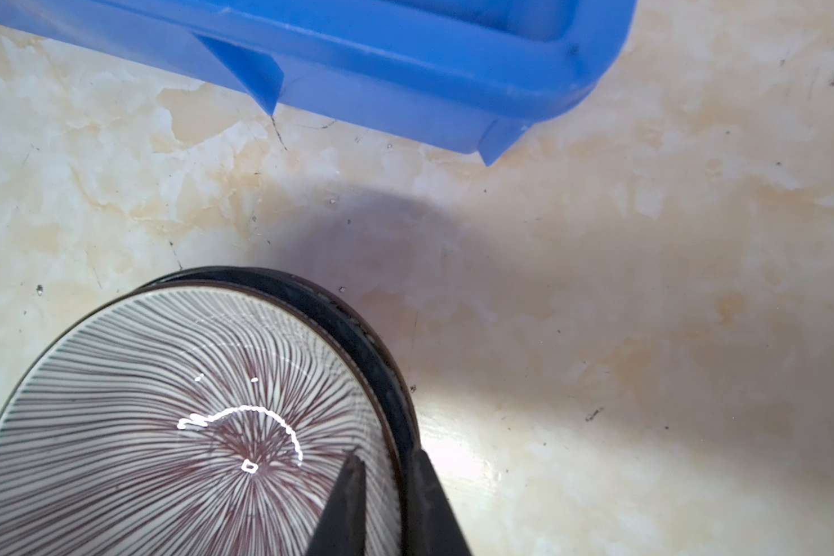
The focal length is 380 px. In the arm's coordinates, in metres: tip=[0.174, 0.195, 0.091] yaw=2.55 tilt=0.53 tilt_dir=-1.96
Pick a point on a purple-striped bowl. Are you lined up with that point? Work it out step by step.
Purple-striped bowl: at (186, 450)
Where the gripper would land: (378, 471)
Offset right in the image ≈ -0.071 m
Offset up in the image ≈ -0.011 m (as if seen from straight overhead; perspective puts the point's pixel above the landing spot)
Image right, in the arm's axes = (cos(yaw), sin(yaw)) = (cos(2.55), sin(2.55)) = (-0.830, 0.558)
Image up, in the arm's axes = (-sin(yaw), cos(yaw)) = (-0.558, -0.830)
Move = offset right * image right + offset up * image up = -0.071 * (-0.830, 0.558) + (-0.011) * (-0.558, -0.830) = (0.065, -0.030) m
New position = tip + move = (0.174, 0.195) + (0.065, -0.030) = (0.239, 0.165) m
Length of the move = sqrt(0.065^2 + (-0.030)^2) = 0.072 m
Lined up (within 0.02 m)? 0.072 >= 0.02, so no
